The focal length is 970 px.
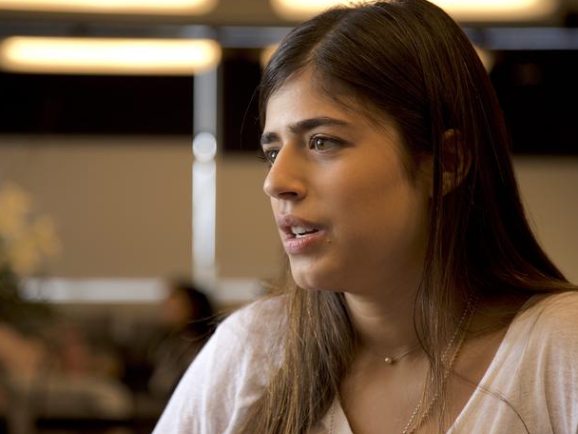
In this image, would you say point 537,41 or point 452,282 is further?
point 537,41

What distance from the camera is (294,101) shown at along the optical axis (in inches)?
51.5

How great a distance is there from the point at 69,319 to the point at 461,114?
24.8 feet

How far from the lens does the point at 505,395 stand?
49.1 inches

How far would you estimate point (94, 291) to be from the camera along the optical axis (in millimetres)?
9290

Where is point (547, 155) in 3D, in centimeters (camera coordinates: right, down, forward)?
(238, -57, 893)

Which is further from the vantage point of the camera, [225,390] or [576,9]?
[576,9]

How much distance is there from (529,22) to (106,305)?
469 cm

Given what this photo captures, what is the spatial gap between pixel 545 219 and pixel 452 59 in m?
8.31

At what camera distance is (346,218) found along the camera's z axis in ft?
4.10

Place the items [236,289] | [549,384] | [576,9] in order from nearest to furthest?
[549,384], [576,9], [236,289]

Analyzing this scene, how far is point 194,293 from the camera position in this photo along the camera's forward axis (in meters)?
5.78

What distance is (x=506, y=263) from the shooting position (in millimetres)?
1379

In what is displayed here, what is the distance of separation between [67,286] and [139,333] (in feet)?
3.61

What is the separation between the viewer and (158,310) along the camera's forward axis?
30.2ft

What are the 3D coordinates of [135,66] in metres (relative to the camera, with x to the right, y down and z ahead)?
(-1.10, -1.08, 6.96)

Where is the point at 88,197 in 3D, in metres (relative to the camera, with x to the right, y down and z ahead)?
(-1.92, -0.19, 9.27)

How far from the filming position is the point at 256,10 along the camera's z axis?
7.73 metres

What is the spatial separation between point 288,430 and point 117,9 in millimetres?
5101

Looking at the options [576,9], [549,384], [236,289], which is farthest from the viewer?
[236,289]

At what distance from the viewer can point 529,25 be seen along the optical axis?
7.26 m

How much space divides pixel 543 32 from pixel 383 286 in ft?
23.1

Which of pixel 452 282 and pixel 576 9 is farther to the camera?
pixel 576 9
